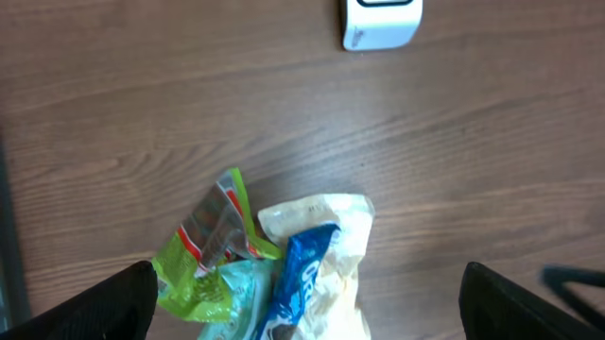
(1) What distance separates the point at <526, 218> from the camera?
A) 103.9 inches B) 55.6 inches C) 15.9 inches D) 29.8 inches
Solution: C) 15.9 inches
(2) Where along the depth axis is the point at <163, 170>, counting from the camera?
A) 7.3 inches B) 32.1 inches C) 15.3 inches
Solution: C) 15.3 inches
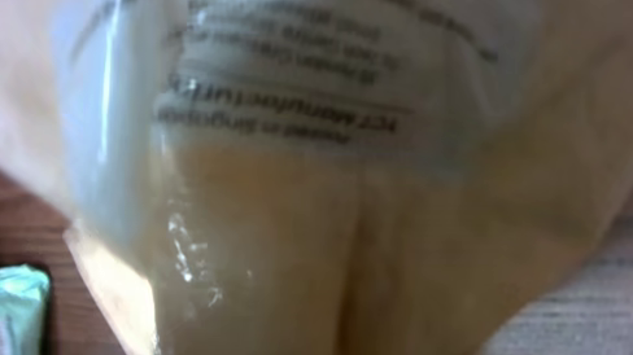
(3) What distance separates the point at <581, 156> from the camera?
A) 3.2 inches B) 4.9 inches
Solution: A) 3.2 inches
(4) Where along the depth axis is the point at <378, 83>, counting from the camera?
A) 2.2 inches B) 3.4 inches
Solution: B) 3.4 inches
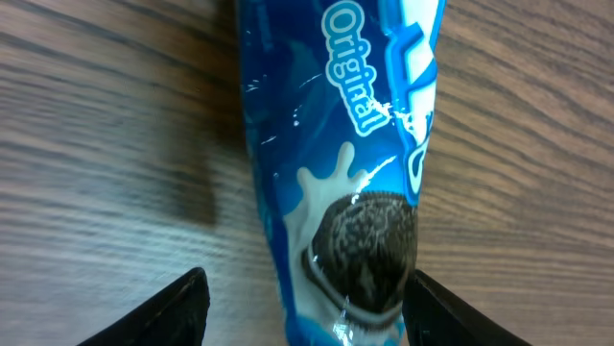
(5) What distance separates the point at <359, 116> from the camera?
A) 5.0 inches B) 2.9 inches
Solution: B) 2.9 inches
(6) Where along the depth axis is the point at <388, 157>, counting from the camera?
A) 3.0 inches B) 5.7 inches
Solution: A) 3.0 inches
